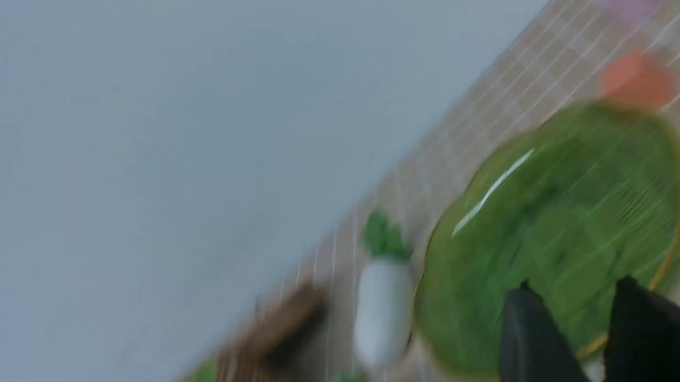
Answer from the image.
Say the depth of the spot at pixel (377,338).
523 millimeters
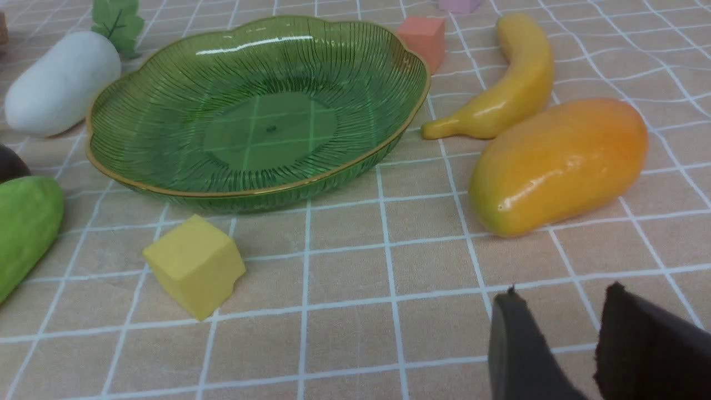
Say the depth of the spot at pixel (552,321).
243 millimeters
